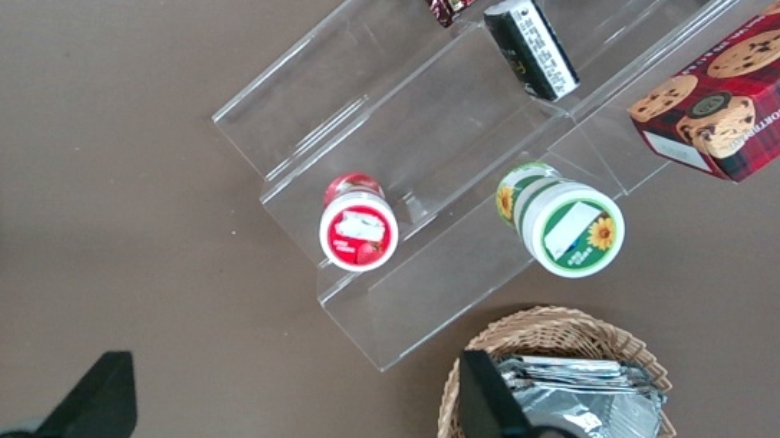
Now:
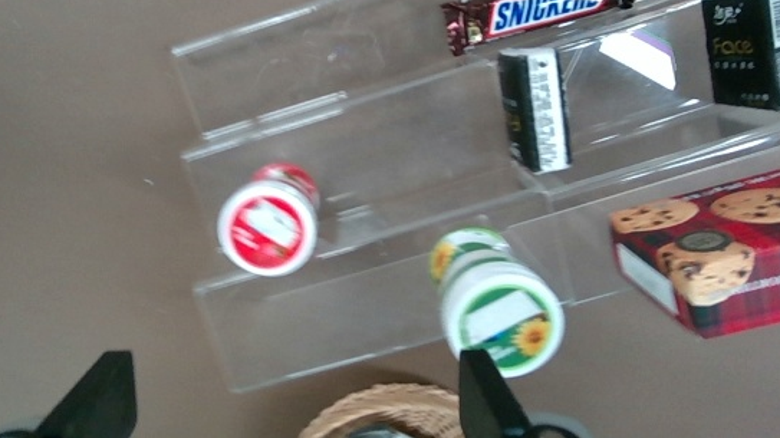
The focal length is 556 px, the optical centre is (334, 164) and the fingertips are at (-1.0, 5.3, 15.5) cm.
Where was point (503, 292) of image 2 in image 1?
[566, 208]
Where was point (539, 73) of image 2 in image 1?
[524, 21]
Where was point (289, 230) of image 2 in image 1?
[376, 227]
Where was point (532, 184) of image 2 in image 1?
[554, 110]
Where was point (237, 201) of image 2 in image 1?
[327, 220]
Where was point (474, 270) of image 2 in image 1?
[536, 200]
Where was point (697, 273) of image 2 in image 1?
[713, 133]
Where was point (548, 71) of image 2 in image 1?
[530, 16]
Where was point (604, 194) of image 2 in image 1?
[616, 95]
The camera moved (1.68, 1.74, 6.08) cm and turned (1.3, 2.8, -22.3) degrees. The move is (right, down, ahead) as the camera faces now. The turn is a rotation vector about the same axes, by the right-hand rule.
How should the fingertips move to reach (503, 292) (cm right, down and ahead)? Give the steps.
In image 1: (566, 208)
Lens distortion: small
Without the rotation = (566, 208) rotated by (-1.3, -2.8, 22.3) degrees = (500, 298)
Disparity in y = 298 - 292 = 6 px, too small to triangulate
Depth ≈ 26.6 cm
Right of the camera = (x - centre x) · depth / focal length = (503 - 334) · 26.6 / 556 = 8.1 cm
Down from the camera = (y - centre y) · depth / focal length = (292 - 164) · 26.6 / 556 = 6.1 cm
From the fingertips = (right, down, depth) - fingertips = (8.1, 6.1, 26.6) - (-1.0, 5.3, 15.5) = (9.1, 0.8, 11.1) cm
Between the fingers? no
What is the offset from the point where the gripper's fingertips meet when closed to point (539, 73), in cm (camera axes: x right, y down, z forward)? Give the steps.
In image 1: (524, 21)
Lens distortion: small
Without the rotation = (524, 21) rotated by (-1.3, -2.8, 22.3) degrees = (531, 112)
Disparity in y = 112 - 73 = 39 px
Pixels from centre = 112 - 164 = -52 px
Depth = (focal length · move down - pixels from centre · move ahead) / disparity = (556 · 1.74 - (-52) · 6.08) / 39 = (967.44 - (-316.16)) / 39 = 1283.6 / 39 = 32.9 cm
Right of the camera = (x - centre x) · depth / focal length = (539 - 334) · 32.9 / 556 = 12.1 cm
Down from the camera = (y - centre y) · depth / focal length = (73 - 164) · 32.9 / 556 = -5.4 cm
From the fingertips = (right, down, depth) - fingertips = (12.1, -5.4, 32.9) - (-1.0, 5.3, 15.5) = (13.1, -10.7, 17.4) cm
Between the fingers? no
